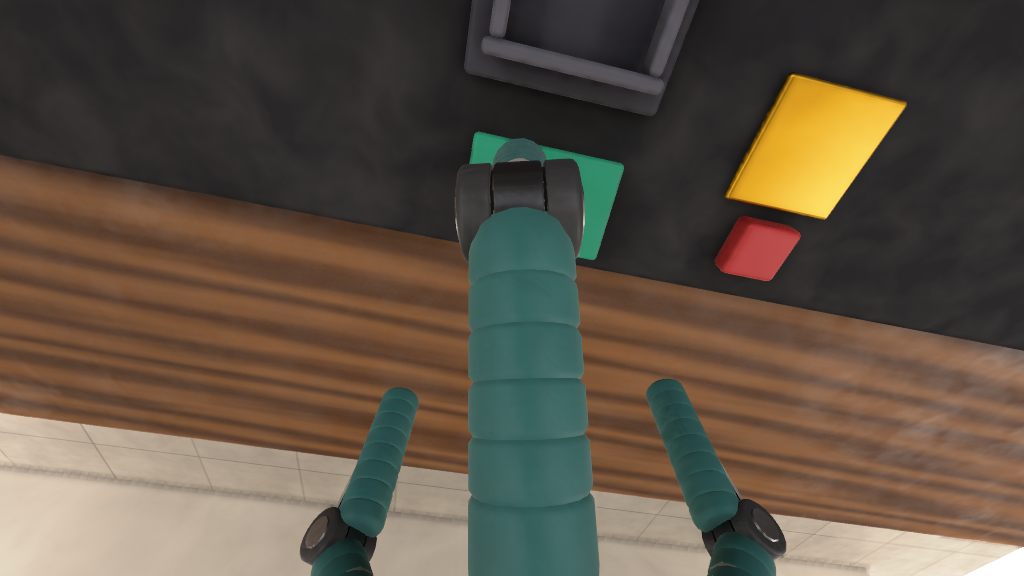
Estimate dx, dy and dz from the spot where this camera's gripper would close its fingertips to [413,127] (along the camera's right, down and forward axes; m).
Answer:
(-0.070, -0.121, 0.120)

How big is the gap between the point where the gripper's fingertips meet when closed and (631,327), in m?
0.257

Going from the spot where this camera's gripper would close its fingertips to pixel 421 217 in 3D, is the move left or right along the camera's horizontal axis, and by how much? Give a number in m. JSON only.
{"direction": "left", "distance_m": 0.073}

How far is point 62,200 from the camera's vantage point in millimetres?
302

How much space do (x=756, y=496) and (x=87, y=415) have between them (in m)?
0.846

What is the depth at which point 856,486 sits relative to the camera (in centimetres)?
50.7

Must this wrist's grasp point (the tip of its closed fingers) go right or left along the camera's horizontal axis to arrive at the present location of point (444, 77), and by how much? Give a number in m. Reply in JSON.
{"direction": "left", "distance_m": 0.047}

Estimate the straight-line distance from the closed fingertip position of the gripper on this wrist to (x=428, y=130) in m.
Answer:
0.180

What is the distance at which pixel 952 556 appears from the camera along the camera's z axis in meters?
2.207

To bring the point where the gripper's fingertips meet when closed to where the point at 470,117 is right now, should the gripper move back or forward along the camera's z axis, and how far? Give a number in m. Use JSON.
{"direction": "forward", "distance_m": 0.116}

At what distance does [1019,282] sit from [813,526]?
2.460 m

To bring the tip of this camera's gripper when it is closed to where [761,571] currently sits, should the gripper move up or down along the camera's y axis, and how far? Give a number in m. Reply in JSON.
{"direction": "down", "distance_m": 0.051}

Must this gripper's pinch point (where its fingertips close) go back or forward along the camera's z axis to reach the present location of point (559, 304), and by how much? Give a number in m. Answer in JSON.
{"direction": "back", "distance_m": 0.089}

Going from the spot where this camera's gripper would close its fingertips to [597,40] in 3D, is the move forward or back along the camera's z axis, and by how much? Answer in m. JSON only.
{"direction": "forward", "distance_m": 0.083}

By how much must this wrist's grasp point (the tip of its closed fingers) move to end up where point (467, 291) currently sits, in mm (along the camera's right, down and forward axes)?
(-45, -13, 213)

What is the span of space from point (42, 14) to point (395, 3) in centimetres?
20.5

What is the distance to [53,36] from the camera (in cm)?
22.7

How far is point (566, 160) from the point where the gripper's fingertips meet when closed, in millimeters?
88

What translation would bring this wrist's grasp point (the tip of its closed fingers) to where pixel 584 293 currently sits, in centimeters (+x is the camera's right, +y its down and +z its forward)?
(5.9, -1.1, 21.2)

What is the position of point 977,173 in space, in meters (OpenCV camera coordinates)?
(0.319, -0.078, 0.262)
